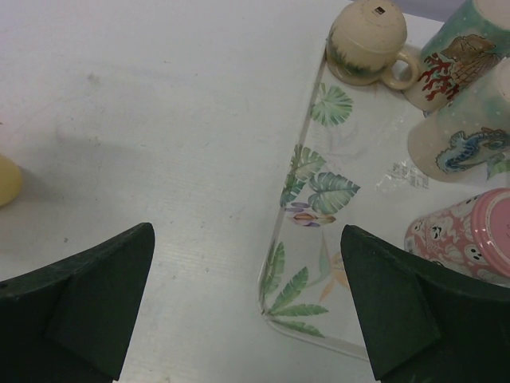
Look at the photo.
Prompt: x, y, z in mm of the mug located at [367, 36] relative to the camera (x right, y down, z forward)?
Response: [141, -190, 383]

